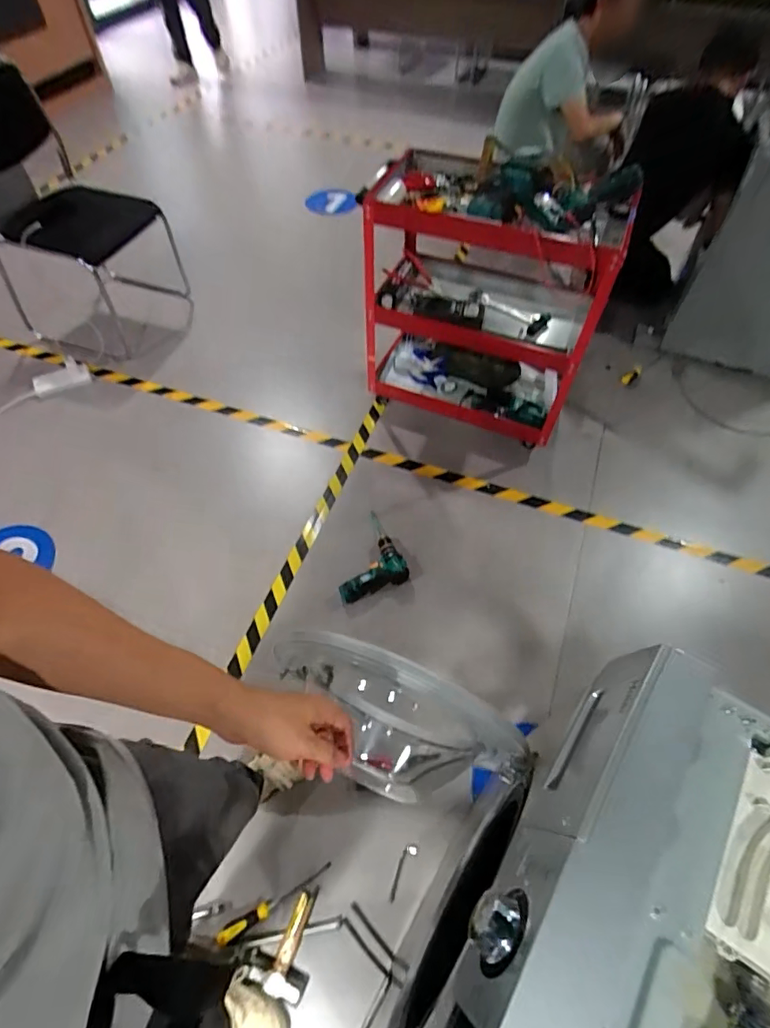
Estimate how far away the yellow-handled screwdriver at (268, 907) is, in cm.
103.4
